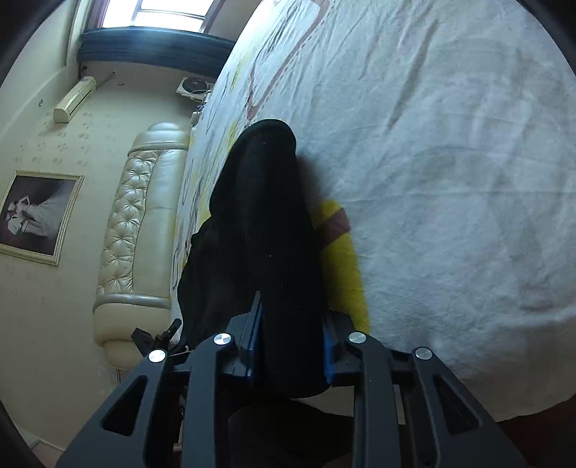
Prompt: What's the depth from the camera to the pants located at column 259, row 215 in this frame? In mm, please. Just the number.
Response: 108

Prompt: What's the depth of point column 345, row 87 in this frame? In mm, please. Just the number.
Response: 108

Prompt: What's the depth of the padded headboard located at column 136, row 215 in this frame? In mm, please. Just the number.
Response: 1229

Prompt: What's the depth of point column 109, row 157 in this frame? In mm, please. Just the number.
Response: 1479

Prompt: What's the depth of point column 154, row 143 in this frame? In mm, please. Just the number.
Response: 1478

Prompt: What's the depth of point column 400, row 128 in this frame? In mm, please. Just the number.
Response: 77

